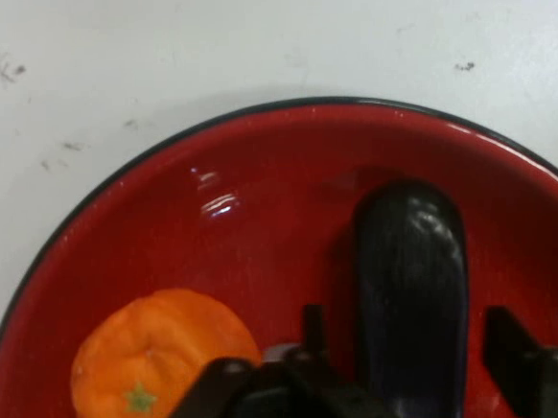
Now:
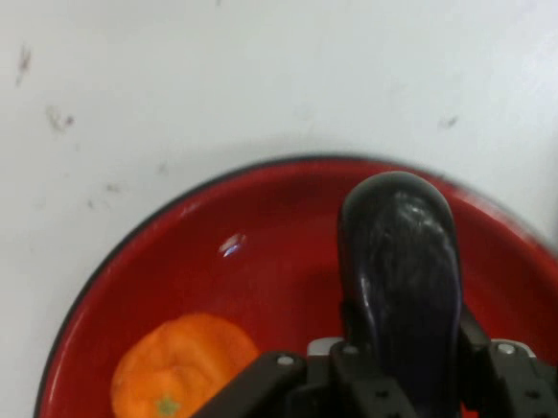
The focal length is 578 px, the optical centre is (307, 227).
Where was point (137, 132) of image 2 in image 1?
[100, 79]
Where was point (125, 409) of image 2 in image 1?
[88, 404]
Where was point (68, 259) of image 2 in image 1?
[19, 229]
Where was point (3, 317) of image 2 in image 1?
out of view
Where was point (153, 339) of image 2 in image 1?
[122, 319]
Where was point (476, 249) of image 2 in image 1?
[504, 209]
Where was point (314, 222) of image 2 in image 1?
[313, 182]
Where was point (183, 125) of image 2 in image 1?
[155, 69]
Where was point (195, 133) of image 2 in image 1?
[169, 80]
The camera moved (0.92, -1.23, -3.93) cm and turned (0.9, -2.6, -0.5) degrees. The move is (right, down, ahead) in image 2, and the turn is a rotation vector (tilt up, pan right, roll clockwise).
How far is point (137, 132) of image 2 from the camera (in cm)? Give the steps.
In image 1: (100, 79)
Lens distortion: small
Without the rotation = (100, 79) rotated by (-0.9, 2.6, 0.5) degrees = (131, 89)
Shift in y = 89 − 132 = -43 px
Pixels from centre = 89 − 227 = -138 px
Depth = (focal length × move down − pixels from centre × move ahead) / shift = (578 × (-1.23) − (-138) × (-3.93)) / (-43) = (-710.94 − 542.34) / (-43) = -1253.28 / (-43) = 29.1 cm
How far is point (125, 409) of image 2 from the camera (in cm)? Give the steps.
In image 1: (88, 404)
Lens distortion: small
Without the rotation = (88, 404) rotated by (-0.9, 2.6, 0.5) degrees = (115, 409)
Shift in x = 115 − 125 = -10 px
Pixels from centre = 115 − 307 = -192 px
Depth = (focal length × move right − pixels from centre × move ahead) / shift = (578 × 0.92 − (-192) × (-3.93)) / (-10) = (531.76 − 754.56) / (-10) = -222.8 / (-10) = 22.3 cm
